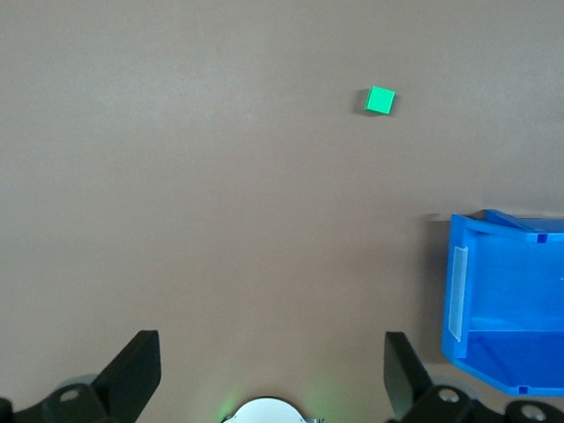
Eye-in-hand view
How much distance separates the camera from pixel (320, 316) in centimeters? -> 68.7
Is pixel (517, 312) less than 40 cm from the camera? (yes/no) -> no
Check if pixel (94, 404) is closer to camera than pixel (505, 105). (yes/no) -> yes
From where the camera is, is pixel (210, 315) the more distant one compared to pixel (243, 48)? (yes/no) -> yes
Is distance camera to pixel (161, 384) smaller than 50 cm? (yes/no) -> no
